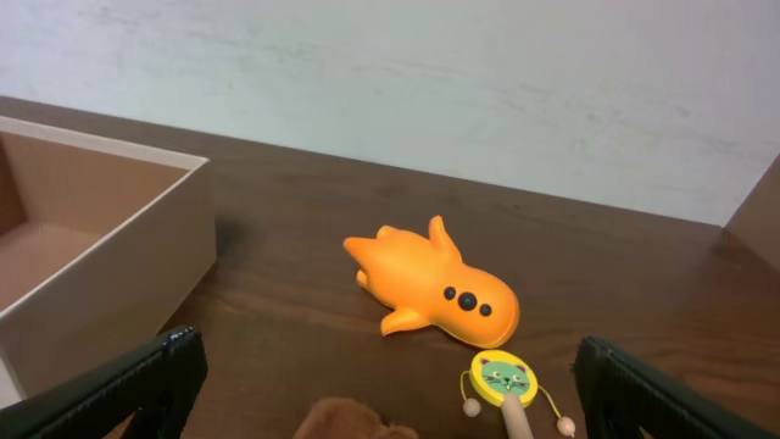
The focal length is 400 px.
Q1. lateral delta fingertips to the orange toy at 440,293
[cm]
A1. right by 4.0

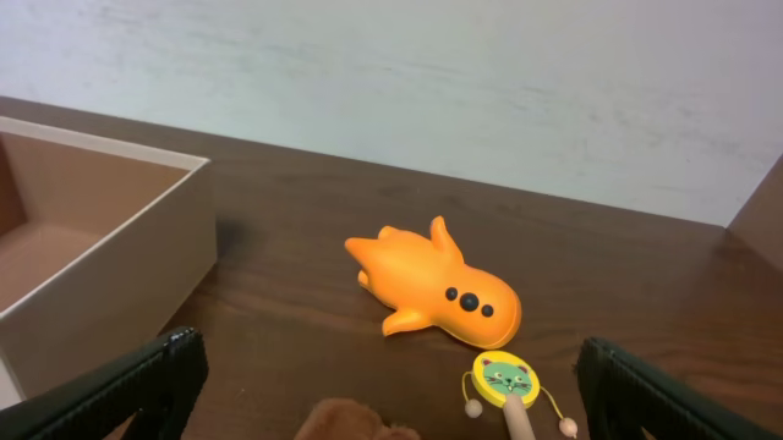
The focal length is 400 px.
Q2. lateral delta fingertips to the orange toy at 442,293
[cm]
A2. right by 4.0

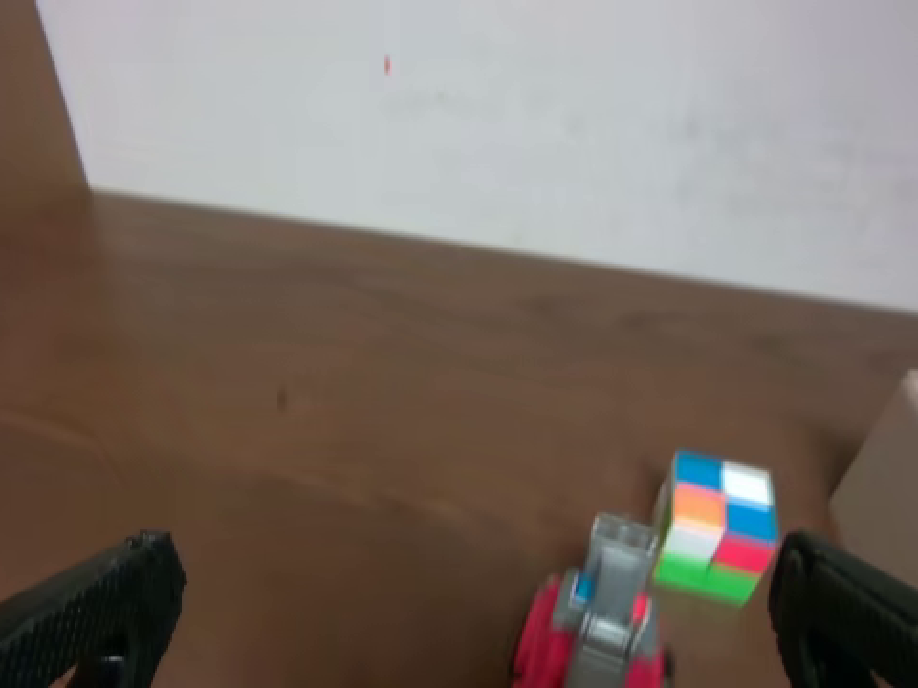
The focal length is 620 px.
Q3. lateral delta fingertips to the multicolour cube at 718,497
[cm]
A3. right by 12.8

